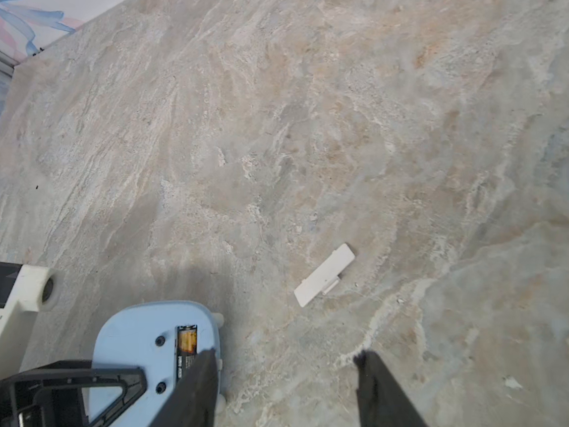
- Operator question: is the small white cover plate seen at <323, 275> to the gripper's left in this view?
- nope
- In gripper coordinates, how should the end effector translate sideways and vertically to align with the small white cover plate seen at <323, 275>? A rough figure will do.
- right by 0.02 metres, down by 0.10 metres
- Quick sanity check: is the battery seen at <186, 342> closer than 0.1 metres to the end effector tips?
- nope
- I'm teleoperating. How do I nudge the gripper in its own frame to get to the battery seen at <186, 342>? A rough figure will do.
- left by 0.08 metres, down by 0.13 metres, forward by 0.11 metres
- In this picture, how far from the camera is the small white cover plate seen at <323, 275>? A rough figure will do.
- 0.27 metres
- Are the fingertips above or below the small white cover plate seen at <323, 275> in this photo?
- below
